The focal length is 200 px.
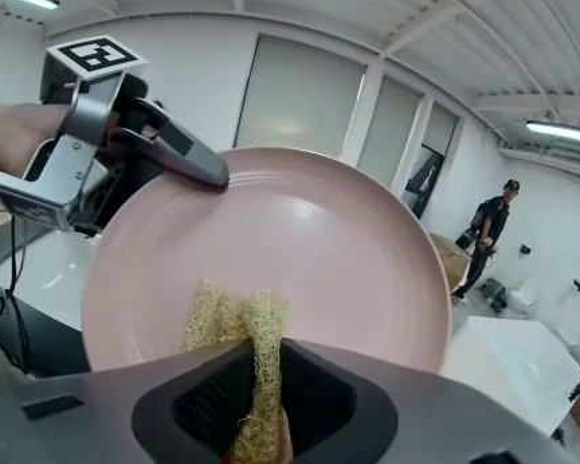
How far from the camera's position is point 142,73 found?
80.04 inches

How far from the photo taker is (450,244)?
2.052 m

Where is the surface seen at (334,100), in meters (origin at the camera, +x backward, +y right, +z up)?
(-2.606, 0.662, 1.857)

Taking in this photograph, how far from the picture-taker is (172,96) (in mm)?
2253

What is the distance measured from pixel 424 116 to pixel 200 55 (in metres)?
3.333

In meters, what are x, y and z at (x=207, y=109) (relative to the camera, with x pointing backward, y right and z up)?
(-2.411, -1.090, 1.683)

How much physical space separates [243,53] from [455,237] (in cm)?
465.5

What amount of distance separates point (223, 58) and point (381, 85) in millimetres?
2264

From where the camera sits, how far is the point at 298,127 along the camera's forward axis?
106.69 inches

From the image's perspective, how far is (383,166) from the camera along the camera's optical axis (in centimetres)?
302.3

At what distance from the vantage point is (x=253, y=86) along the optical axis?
8.003 ft

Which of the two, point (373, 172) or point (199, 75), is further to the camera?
point (373, 172)

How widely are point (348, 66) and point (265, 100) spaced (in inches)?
50.95

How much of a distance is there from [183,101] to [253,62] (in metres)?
1.095

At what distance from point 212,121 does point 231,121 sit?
262 mm

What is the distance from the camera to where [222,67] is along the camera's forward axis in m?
2.221

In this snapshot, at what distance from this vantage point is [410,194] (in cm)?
342.0

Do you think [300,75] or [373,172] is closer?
[300,75]

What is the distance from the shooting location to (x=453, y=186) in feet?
10.000

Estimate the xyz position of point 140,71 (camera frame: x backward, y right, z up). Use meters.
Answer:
(-2.013, -2.052, 2.322)
